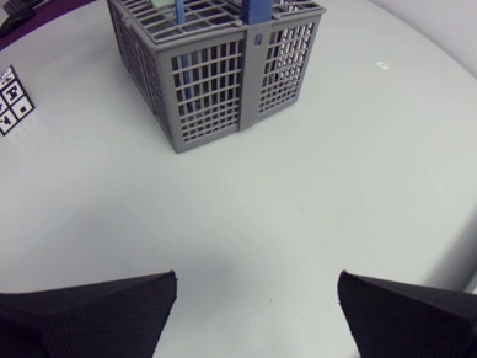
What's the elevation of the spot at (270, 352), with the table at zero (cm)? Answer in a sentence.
Its height is 0.0 centimeters.
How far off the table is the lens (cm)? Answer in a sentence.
It's 20.8 centimeters up.
